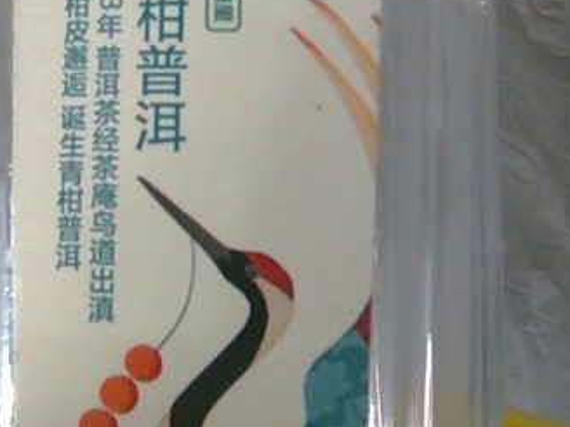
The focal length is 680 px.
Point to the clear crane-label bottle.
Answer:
(205,186)

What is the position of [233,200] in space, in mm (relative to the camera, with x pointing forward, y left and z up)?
(62, 5, 1)

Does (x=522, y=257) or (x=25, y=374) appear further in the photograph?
(x=522, y=257)

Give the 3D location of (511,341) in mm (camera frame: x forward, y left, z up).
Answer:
(203, -63, -36)

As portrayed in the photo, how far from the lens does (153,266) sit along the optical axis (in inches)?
2.42

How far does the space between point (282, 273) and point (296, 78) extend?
0.018m

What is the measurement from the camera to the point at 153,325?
0.061 m

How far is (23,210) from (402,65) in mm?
39

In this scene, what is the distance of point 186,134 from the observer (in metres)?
0.062

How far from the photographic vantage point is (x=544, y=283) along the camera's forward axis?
0.206 meters

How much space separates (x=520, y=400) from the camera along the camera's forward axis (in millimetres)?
199

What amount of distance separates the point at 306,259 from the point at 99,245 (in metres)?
0.019

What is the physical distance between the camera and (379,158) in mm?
63

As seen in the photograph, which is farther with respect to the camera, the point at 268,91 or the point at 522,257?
the point at 522,257

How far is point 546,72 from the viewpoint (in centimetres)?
22.2

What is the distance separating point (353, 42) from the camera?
0.207 ft
